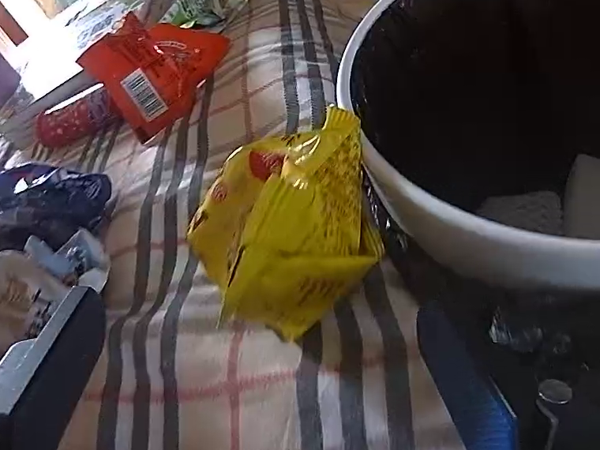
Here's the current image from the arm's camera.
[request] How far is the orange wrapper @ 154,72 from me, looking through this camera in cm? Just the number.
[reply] 27.0
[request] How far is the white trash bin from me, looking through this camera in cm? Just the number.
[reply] 8.5
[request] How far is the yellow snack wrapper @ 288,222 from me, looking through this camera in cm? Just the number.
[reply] 11.7
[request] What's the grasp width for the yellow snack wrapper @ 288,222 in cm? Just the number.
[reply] 5.0
